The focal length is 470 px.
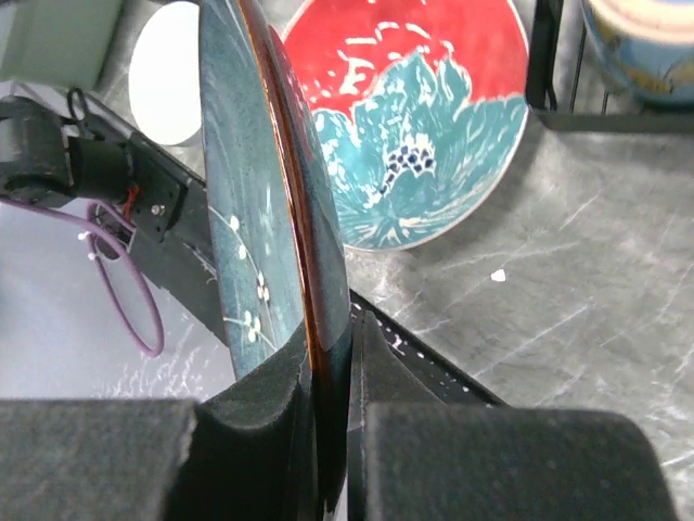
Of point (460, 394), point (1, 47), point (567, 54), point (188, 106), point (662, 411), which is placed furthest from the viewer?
point (1, 47)

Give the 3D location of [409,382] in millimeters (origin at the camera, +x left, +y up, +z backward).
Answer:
(-11, -22, -86)

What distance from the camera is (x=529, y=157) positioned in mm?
309

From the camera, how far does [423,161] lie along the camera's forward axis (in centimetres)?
33.7

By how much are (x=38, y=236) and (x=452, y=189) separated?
1.961 feet

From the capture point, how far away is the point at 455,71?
32.2 cm

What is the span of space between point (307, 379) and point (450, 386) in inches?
10.86

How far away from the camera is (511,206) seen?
1.036ft

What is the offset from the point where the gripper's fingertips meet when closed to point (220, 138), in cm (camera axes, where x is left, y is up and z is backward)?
(5.8, 7.6, -7.3)

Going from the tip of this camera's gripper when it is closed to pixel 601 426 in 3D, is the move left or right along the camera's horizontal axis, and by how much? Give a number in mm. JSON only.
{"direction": "right", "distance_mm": 20}

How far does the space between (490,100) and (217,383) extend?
14.06 inches

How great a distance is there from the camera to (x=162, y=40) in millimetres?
414

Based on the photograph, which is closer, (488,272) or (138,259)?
(488,272)

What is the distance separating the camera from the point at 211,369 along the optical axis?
472mm

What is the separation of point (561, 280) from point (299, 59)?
26.3cm

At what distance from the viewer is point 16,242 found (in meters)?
0.686

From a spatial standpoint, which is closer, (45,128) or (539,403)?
(539,403)

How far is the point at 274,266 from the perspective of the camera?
0.719 ft

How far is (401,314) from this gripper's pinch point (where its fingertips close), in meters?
0.219

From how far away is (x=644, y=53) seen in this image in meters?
0.172

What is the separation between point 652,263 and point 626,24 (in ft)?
0.536

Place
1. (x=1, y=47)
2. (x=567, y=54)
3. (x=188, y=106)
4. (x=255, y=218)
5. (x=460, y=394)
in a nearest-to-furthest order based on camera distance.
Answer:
(x=255, y=218) → (x=567, y=54) → (x=460, y=394) → (x=188, y=106) → (x=1, y=47)

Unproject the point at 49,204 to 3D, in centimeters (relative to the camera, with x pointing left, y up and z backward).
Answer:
(28.8, 5.4, -46.0)

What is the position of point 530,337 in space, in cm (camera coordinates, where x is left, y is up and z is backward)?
(-12.3, -5.1, -31.1)

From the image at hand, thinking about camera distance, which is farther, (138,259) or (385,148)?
(138,259)

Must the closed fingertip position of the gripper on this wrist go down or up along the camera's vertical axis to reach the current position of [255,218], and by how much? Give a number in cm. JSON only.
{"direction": "up", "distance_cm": 3.8}

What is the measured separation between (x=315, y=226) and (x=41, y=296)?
0.692m
